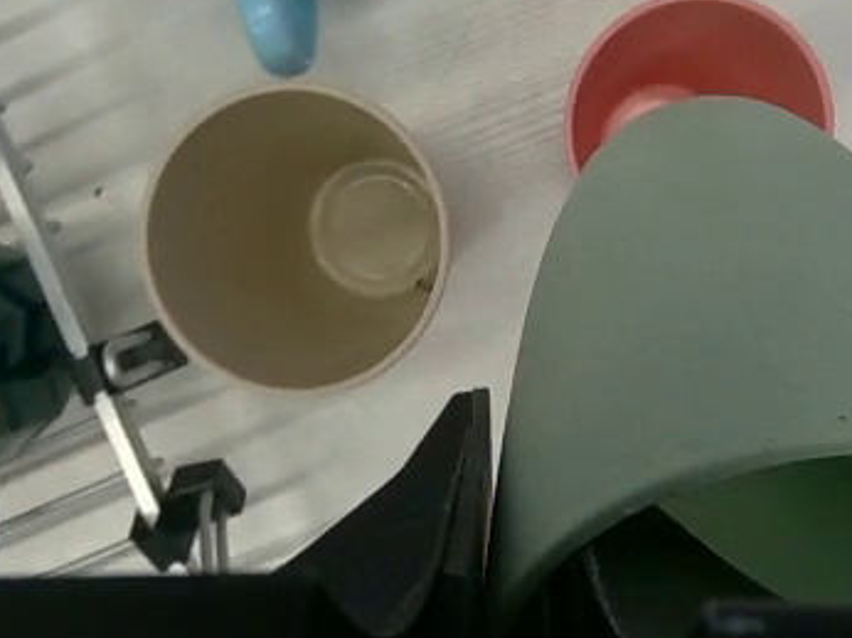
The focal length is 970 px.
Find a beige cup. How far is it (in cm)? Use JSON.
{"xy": [296, 218], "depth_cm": 37.1}
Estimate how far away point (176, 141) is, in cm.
26.7
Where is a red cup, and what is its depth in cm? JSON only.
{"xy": [685, 45], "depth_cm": 31.7}
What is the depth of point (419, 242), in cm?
38.9
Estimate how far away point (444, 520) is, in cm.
8.9
